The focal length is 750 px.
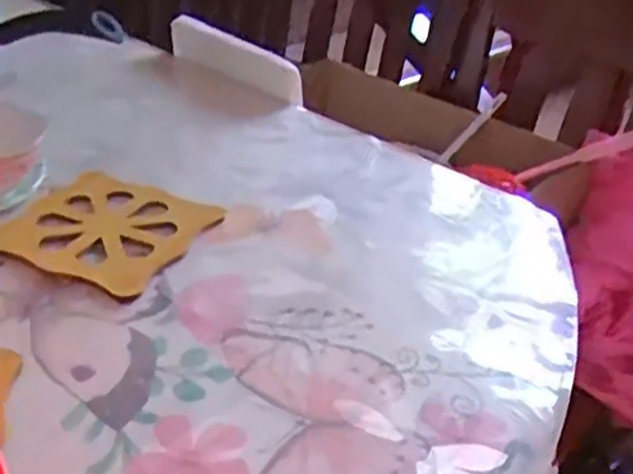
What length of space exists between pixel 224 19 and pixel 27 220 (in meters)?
0.950

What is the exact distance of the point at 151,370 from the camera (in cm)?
45.7

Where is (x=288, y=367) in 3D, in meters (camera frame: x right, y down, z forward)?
(-0.018, 0.083, 0.473)

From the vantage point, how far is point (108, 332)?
0.484m

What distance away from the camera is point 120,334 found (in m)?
0.484

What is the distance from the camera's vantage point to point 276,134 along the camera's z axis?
0.760 m

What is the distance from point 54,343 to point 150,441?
0.337 feet

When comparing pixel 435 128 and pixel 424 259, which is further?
pixel 435 128

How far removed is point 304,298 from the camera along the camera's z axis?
533 mm

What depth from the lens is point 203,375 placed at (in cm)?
45.8

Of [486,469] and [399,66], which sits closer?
[486,469]

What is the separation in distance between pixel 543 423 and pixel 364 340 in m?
0.123

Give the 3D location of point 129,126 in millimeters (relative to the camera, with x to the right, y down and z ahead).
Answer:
(-183, -108, 731)

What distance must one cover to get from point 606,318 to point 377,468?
677 millimetres

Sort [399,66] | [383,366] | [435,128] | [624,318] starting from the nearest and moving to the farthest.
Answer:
[383,366]
[624,318]
[435,128]
[399,66]

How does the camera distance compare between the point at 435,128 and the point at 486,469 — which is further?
the point at 435,128

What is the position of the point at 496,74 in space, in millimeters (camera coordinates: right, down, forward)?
(319, -289, 1337)

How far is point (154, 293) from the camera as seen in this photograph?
0.522 m

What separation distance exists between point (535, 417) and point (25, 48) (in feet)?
2.264

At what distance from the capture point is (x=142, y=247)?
0.568 metres

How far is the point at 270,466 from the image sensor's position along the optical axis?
0.403m

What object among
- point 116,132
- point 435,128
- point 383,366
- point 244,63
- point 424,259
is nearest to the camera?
point 383,366

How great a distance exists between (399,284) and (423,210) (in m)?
0.130
